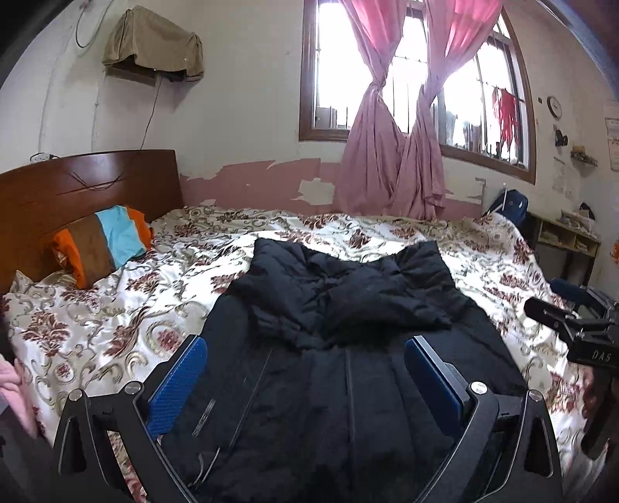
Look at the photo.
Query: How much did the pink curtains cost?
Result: The photo doesn't show what the curtains cost, so I can't tell.
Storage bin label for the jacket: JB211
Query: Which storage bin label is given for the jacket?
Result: The storage bin label given for the jacket is JB211.
Query: How far off is pixel 148,119 from whoever took this picture, in m?
Result: 1.036 m
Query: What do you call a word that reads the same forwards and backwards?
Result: A palindrome
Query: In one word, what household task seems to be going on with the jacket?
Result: Folding
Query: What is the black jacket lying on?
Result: The black jacket is lying on the bed.
Query: Give the depth of pixel 186,110 relative to the camera. (Unit: m)
Result: 1.258 m
Query: What's the as-the-crow-flies distance from the bed at 116,329 to pixel 441,172, in m?
Result: 1.639 m
Query: What's the camera depth reading for the bed at 116,329, in m?
Result: 0.419 m
